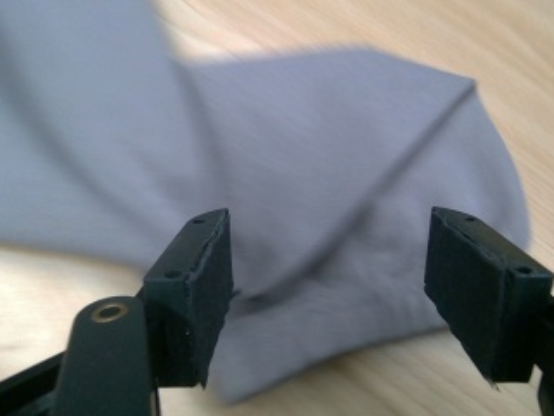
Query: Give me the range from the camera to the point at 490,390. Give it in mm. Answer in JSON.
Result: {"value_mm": 121}
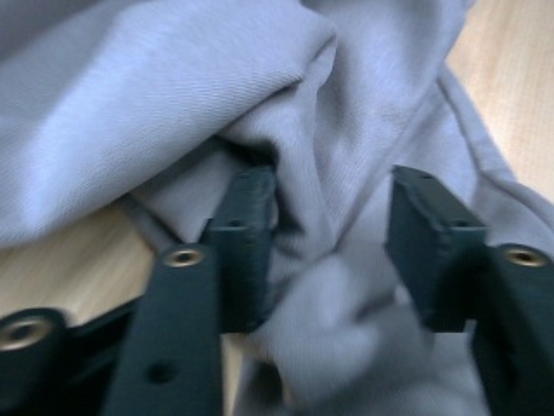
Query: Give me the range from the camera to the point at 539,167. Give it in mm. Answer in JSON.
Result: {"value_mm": 140}
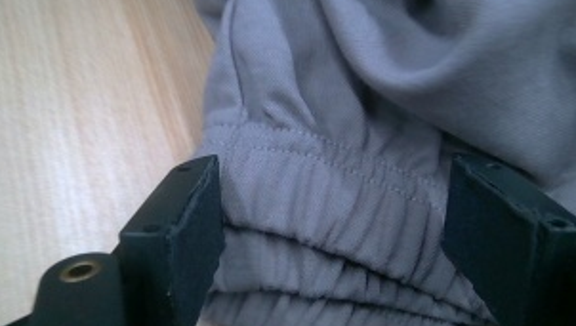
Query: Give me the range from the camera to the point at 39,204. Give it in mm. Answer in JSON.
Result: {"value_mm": 127}
